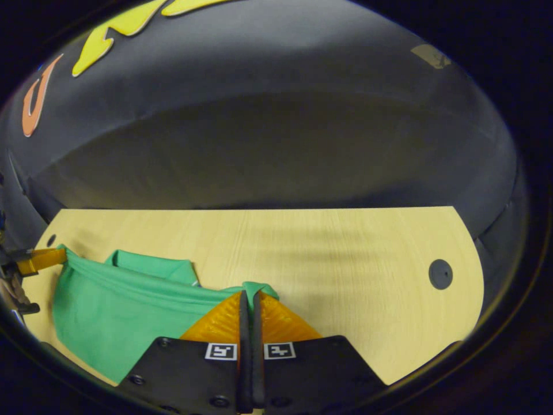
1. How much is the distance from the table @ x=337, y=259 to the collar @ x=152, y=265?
23.2 cm
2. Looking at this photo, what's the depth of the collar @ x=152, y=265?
19.1 cm
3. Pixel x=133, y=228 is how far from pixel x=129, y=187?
8.3 cm
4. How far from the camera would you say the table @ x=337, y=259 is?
20.3 cm
